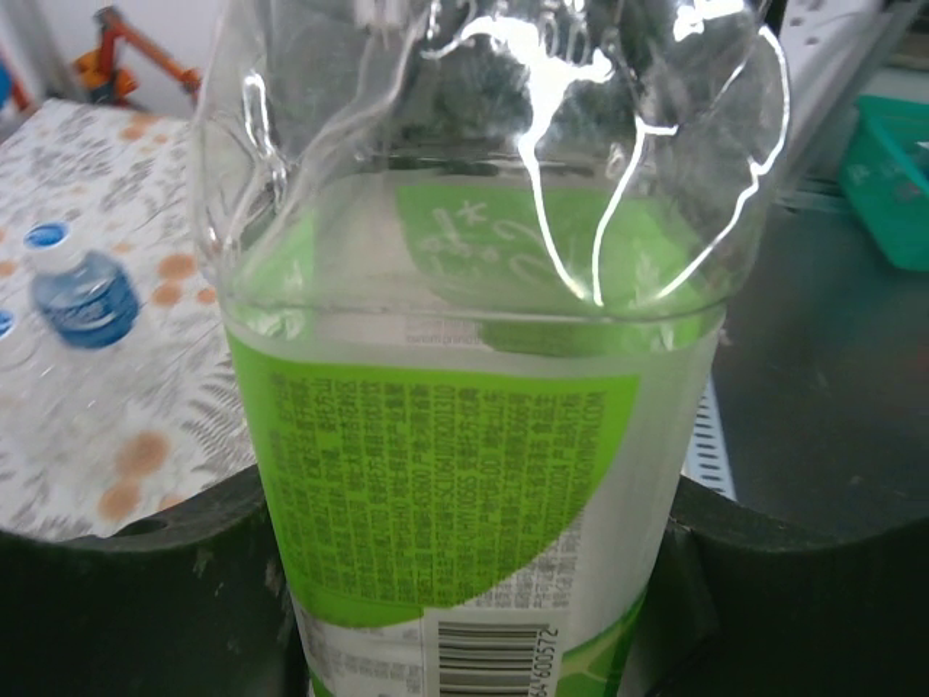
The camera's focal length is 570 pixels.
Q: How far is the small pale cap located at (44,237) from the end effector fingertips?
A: 0.38 metres.
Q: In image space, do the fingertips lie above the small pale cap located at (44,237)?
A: No.
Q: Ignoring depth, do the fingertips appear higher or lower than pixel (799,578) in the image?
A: Higher.
